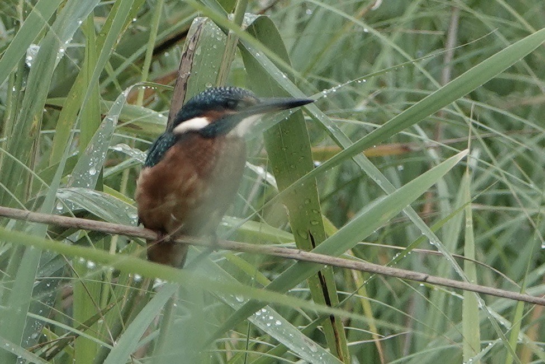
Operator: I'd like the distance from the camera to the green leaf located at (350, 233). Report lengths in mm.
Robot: That's 533 millimeters.
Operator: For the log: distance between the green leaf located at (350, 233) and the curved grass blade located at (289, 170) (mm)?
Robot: Best guess: 88 millimeters.
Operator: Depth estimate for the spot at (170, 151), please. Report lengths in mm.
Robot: Somewhere near 675 millimeters.
